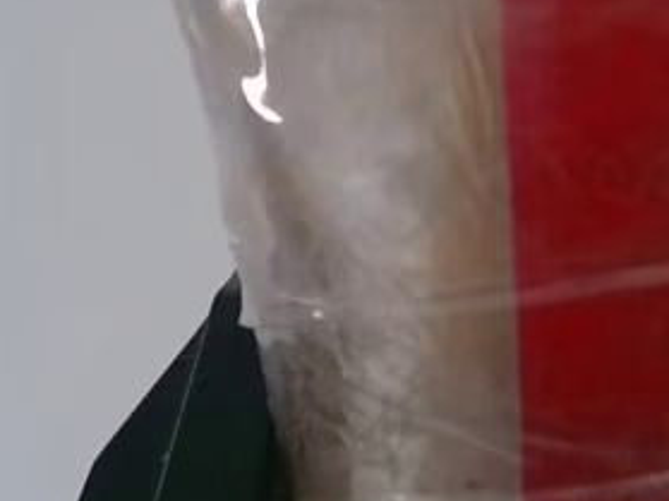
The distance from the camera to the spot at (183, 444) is 2.6 inches.
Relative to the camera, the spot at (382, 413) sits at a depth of 2.6 inches.
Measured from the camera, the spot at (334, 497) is 2.7 inches away.
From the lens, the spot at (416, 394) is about 2.5 inches away.
